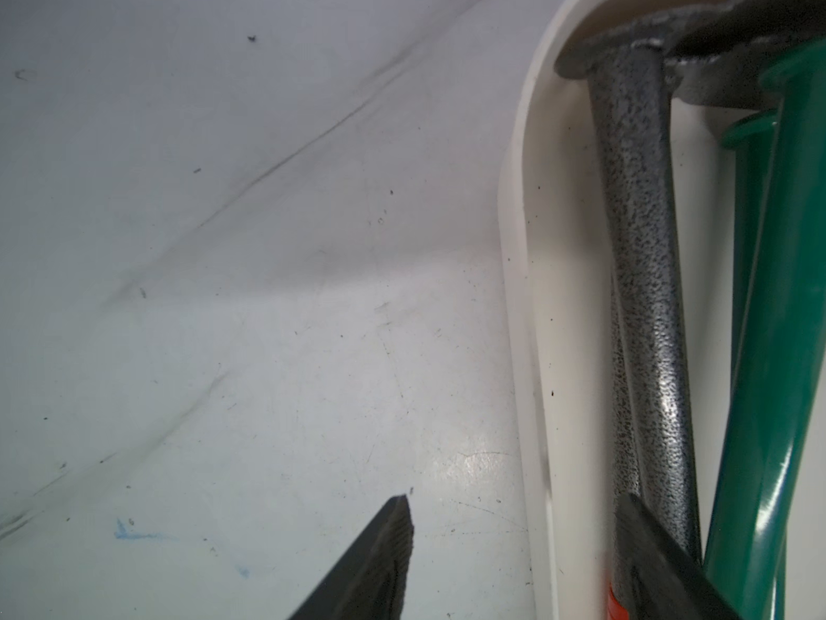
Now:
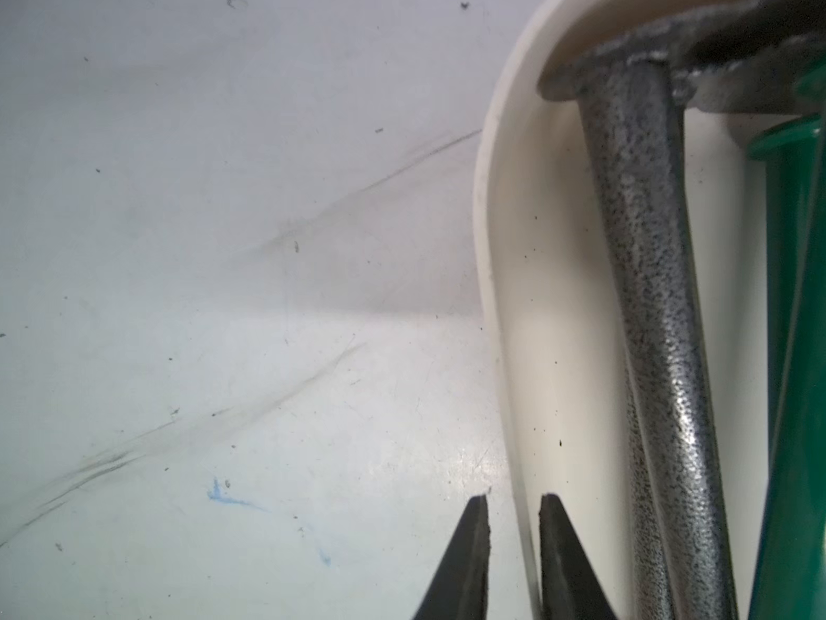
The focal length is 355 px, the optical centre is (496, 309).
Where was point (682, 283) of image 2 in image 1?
moved
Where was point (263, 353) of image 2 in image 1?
[138, 396]
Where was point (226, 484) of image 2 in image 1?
[130, 522]
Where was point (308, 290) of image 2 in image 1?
[167, 330]
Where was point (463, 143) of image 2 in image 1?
[285, 169]
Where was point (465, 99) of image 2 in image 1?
[278, 128]
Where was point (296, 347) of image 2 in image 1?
[168, 384]
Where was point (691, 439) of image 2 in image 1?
moved
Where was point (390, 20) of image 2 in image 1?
[188, 67]
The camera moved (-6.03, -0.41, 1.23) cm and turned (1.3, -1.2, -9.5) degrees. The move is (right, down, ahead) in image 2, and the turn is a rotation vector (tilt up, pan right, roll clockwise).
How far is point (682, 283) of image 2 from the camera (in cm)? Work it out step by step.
In image 1: it moved, so can't triangulate
Depth ≈ 9.3 cm
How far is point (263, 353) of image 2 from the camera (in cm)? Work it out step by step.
In image 1: (138, 396)
Lens distortion: small
Corrected for the turn = (138, 396) rotated by (-1.3, 1.2, 9.5) degrees = (141, 344)
Disparity in x = 141 − 263 = -122 px
Pixels from centre = 141 − 496 = -355 px
Depth = (focal length × move right − pixels from centre × move ahead) / disparity = (355 × (-6.03) − (-355) × 1.23) / (-122) = (-2140.65 − (-436.65)) / (-122) = -1704 / (-122) = 14.0 cm
